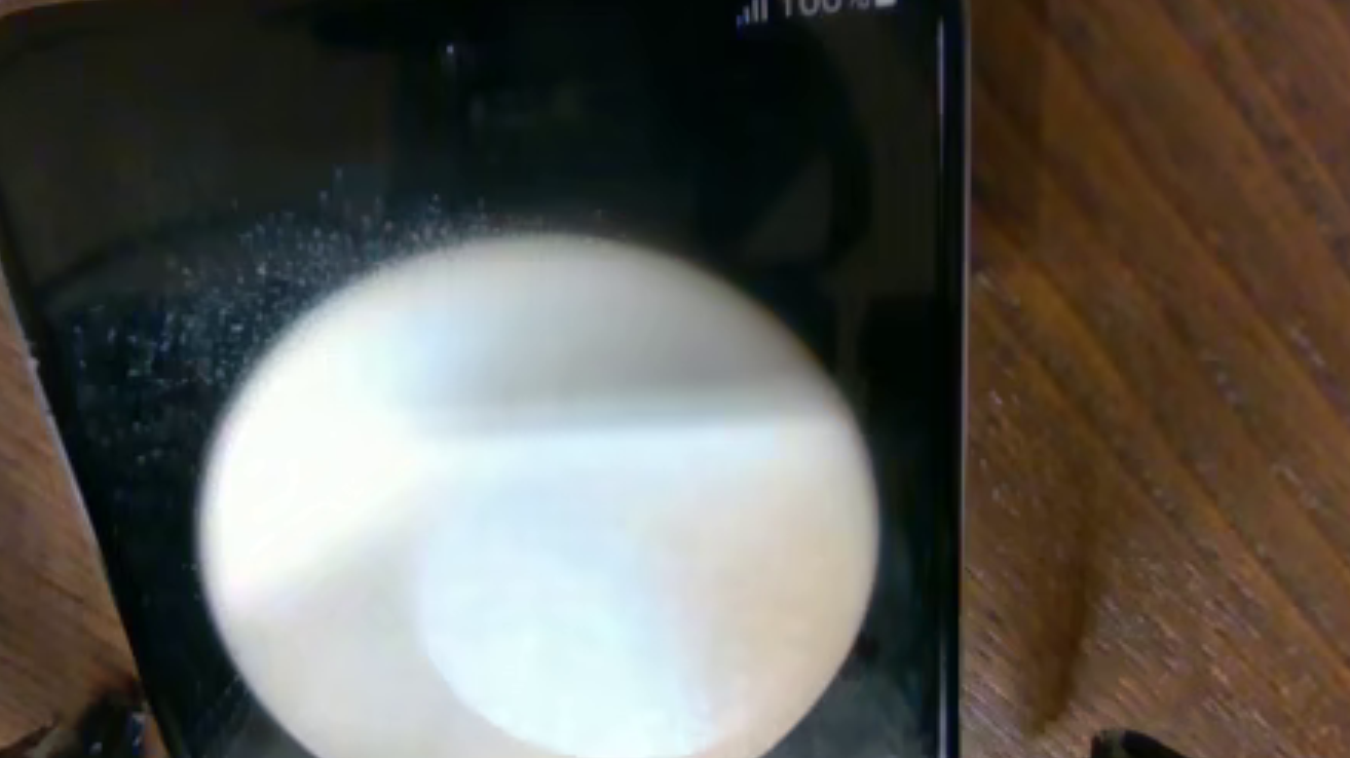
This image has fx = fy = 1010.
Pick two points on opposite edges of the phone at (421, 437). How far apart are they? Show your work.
Physical span: about 7.5 cm
Opposite edges: (60, 437), (960, 437)
Span in the image = 960 - 60 = 900 px
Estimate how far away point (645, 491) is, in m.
0.085
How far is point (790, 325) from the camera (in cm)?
8.0
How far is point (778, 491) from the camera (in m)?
0.085
